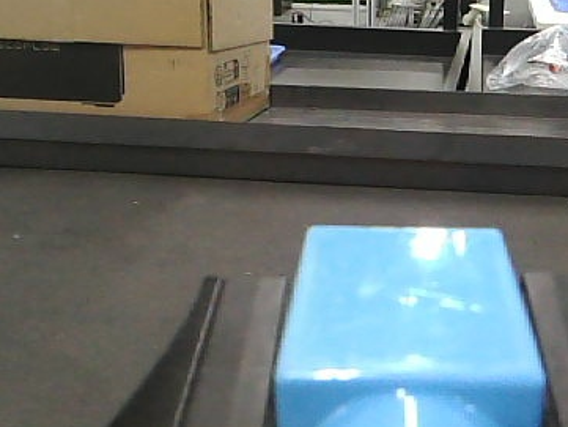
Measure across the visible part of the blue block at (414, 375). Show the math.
True size ≈ 2.9 cm
Edges: (276, 375), (545, 375)
Size in pixels = 545 - 276 = 269 px
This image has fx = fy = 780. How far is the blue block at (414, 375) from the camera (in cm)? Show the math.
Depth = focal length · true size / size in pixels = 780 · 2.9 / 269 = 8.4 cm
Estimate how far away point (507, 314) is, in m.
0.09
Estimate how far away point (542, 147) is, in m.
0.86
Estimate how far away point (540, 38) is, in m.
1.57
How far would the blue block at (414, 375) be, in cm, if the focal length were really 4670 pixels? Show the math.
Depth = focal length · true size / size in pixels = 4670 · 2.9 / 269 = 50.3 cm
